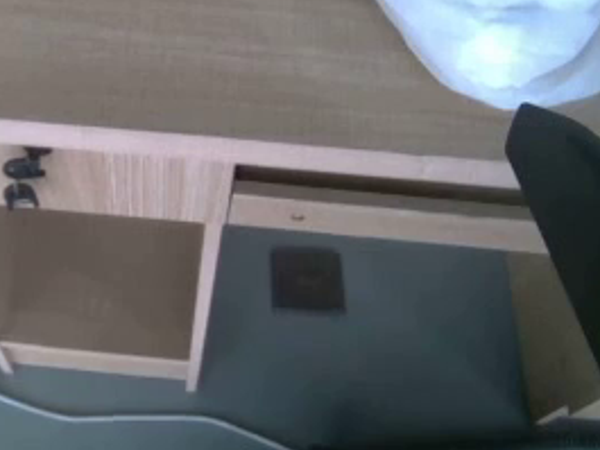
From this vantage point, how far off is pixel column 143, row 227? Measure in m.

1.113 metres.

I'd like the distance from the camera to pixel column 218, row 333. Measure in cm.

Roughly 118.2 centimetres.

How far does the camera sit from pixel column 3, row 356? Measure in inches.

It's roughly 40.0 inches from the lens.

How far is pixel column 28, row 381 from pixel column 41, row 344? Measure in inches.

Roughly 4.8 inches in a straight line.

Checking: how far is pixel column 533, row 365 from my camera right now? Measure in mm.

Depth: 1215 millimetres.

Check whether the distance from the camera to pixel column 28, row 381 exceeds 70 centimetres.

Yes.

